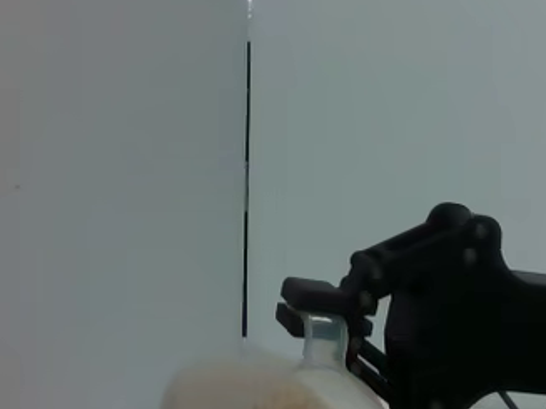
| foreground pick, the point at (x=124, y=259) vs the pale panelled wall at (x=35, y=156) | the pale panelled wall at (x=35, y=156) |
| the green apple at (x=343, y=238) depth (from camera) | not found |
